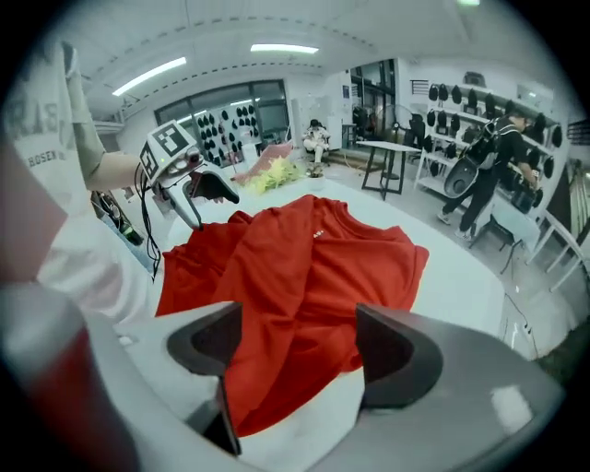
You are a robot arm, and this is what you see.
Prompt: Camera-to-spot at [282, 300] range? Use a full sentence.
Response: The distance between the camera and the spot at [282, 300] comes out to 16.0cm.

Prompt: Between the spot at [416, 304] and the spot at [170, 276], which is nearer the lens? Use a full sentence.
Response: For the spot at [170, 276] versus the spot at [416, 304], closer to the camera is the spot at [416, 304].

Prompt: Please report the distance between the lens and the spot at [206, 156]. Use a full sentence.
Response: From the lens, the spot at [206, 156] is about 319.3cm away.

Prompt: Find the distance between the spot at [206, 156] and the spot at [416, 304]. Use a full sentence.
Response: Going straight from the spot at [206, 156] to the spot at [416, 304] covers 462.9cm.

Prompt: What is the Euclidean distance between the spot at [282, 300] and the spot at [244, 111]? Use a full sentence.
Response: The straight-line distance between the spot at [282, 300] and the spot at [244, 111] is 470.8cm.

